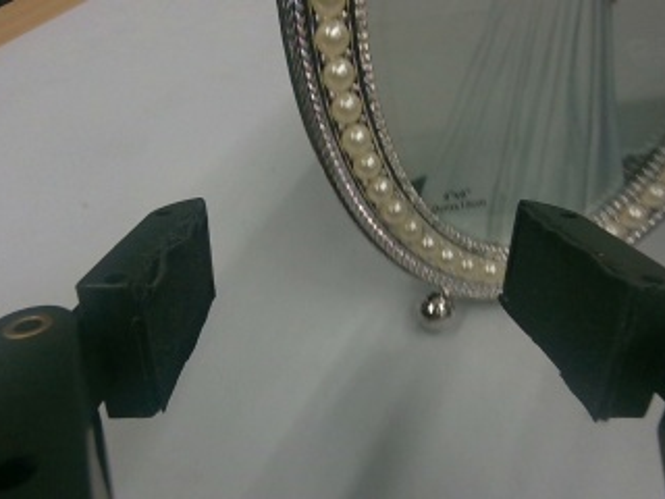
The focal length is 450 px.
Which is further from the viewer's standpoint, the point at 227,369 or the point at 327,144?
the point at 227,369

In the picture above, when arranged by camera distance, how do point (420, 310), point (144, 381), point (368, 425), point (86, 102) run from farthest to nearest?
point (86, 102) > point (420, 310) > point (368, 425) > point (144, 381)

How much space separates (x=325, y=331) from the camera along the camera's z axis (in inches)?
5.95

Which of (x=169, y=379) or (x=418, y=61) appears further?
(x=418, y=61)

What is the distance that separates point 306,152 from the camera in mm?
204

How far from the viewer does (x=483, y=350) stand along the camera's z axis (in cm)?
14.5

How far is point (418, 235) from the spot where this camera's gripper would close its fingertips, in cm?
2.9

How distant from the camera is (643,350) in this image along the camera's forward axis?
0.08 m

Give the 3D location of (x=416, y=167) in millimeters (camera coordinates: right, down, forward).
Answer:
(23, -22, 122)

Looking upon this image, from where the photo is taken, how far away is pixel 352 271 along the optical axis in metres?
0.17

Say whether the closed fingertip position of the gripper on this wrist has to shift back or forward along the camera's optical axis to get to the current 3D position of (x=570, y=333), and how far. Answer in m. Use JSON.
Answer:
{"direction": "back", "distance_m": 0.021}

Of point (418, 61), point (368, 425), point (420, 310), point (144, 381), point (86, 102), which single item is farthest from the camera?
point (86, 102)

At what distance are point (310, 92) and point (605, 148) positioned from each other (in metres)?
0.09

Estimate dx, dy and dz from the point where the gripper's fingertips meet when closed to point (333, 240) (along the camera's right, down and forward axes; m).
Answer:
(-0.004, 0.001, 0.066)

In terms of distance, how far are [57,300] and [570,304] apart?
16.3 cm

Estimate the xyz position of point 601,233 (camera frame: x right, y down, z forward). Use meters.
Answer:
(0.053, -0.003, 0.089)

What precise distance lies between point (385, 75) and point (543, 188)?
0.06 metres

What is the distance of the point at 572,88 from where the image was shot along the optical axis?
4.92 inches

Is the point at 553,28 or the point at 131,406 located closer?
the point at 131,406

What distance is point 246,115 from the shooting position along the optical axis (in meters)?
0.22

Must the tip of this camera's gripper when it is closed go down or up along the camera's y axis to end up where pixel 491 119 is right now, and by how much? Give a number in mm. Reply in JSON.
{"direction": "up", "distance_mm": 31}

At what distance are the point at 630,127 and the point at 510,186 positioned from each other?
0.04m

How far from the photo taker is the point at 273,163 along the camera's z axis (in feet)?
0.66

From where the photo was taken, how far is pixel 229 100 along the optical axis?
230 millimetres

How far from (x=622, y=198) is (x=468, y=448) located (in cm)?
9.1

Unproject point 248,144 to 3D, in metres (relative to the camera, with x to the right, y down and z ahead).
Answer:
(-0.039, -0.049, 0.209)

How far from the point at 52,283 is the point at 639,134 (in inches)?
8.04
